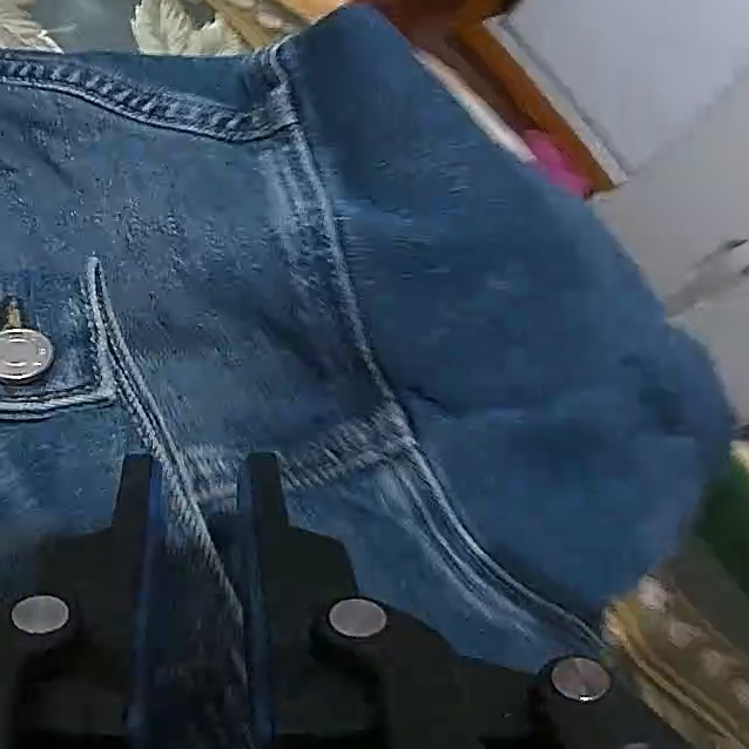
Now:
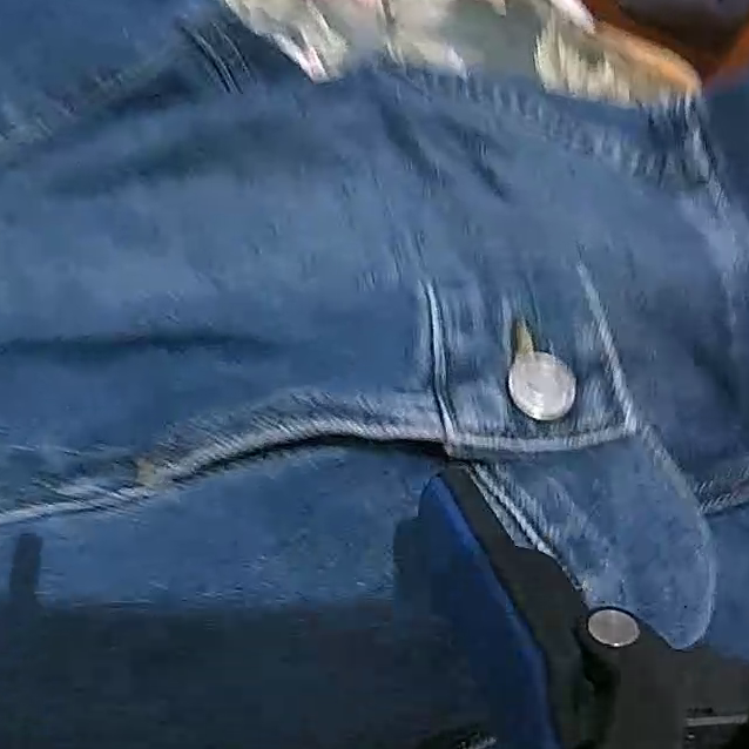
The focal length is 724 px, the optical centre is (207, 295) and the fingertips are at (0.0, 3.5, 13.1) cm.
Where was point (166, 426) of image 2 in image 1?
out of view
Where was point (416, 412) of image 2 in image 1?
out of view
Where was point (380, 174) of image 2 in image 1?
out of view
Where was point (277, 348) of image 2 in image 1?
out of view
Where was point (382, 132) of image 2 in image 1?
out of view
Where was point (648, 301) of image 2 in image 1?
[199, 271]
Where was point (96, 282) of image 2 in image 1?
out of view
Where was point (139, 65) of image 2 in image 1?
out of view
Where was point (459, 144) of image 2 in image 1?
[17, 130]
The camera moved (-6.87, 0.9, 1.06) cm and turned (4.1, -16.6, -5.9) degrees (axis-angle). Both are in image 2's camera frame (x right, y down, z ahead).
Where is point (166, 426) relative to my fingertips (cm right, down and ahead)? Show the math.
Match in image 1: out of view, so can't triangulate
Depth ≈ 16.7 cm
Right of the camera = (x - centre x) * depth / focal length = (166 - 207) * 16.7 / 724 = -0.9 cm
Down from the camera = (y - centre y) * depth / focal length = (426 - 295) * 16.7 / 724 = 3.0 cm
From the fingertips = (right, down, depth) - fingertips = (-0.9, 3.0, 16.7) - (0.0, 3.5, 13.1) = (-0.9, -0.5, 3.6) cm
Between the fingers? no
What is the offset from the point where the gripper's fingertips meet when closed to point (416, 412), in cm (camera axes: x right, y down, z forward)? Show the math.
Match in image 1: out of view, so can't triangulate
Depth ≈ 15.3 cm
Right of the camera ≈ 4.6 cm
Down from the camera ≈ 2.6 cm
From the fingertips = (right, down, depth) - fingertips = (4.6, 2.6, 15.3) - (0.0, 3.5, 13.1) = (4.6, -0.9, 2.2) cm
Between the fingers? no
